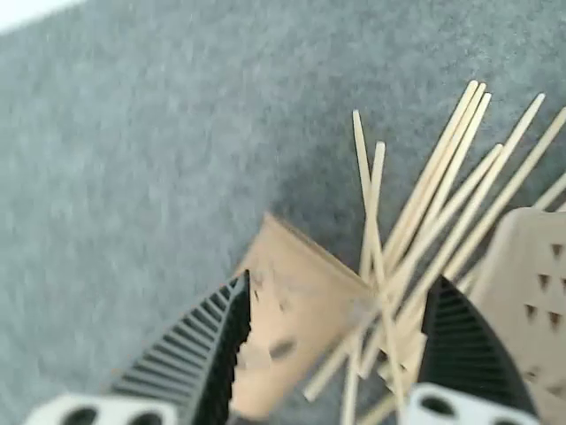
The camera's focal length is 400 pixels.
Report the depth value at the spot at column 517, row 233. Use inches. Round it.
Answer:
About 8 in from the camera.
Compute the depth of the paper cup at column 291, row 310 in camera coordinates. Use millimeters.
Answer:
175 mm.
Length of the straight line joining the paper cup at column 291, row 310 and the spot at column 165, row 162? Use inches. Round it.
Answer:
About 5 in.
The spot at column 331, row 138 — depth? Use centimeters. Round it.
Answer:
It's 22 cm away.
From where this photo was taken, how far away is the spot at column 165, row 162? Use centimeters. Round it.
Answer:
It's 24 cm away.
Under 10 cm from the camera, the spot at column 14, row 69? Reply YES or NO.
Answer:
NO
